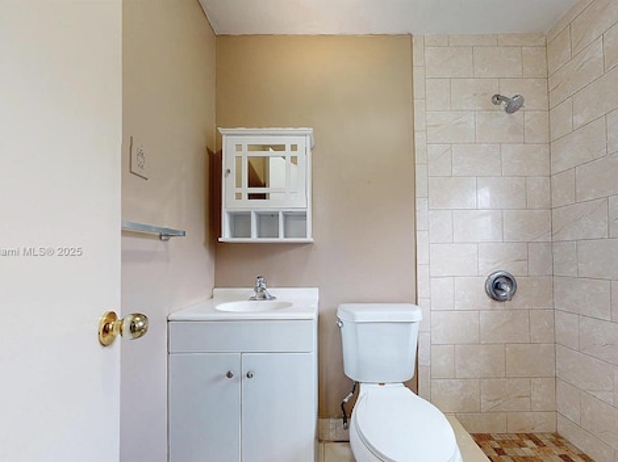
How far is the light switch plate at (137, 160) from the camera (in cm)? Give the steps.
Edges: (134, 137), (139, 177)
Real size ≈ 13.5 cm
Apparent size = √((139 − 134)² + (177 − 137)²) = 40 px
Focal length ≈ 330 px
Depth = focal length × real size ÷ apparent size = 330 × 13.5 ÷ 40 = 111.4 cm
